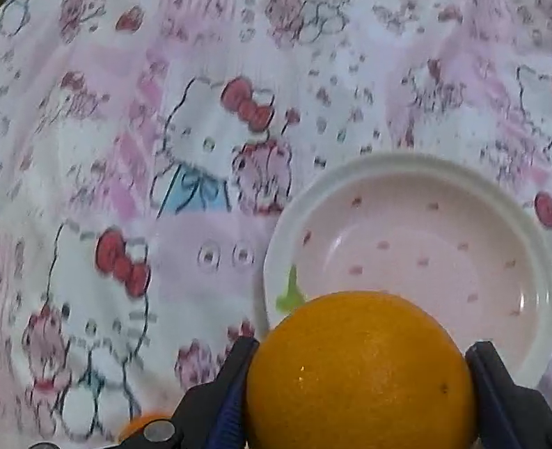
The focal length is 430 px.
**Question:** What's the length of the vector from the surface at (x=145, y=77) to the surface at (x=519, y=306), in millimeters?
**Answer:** 348 mm

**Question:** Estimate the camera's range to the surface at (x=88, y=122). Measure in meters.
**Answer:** 0.31 m

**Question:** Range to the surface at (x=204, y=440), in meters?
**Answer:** 0.08 m

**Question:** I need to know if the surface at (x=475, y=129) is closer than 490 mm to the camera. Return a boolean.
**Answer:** true

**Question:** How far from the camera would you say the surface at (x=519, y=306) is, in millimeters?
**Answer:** 259 mm

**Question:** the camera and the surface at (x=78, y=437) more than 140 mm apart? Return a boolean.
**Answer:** true

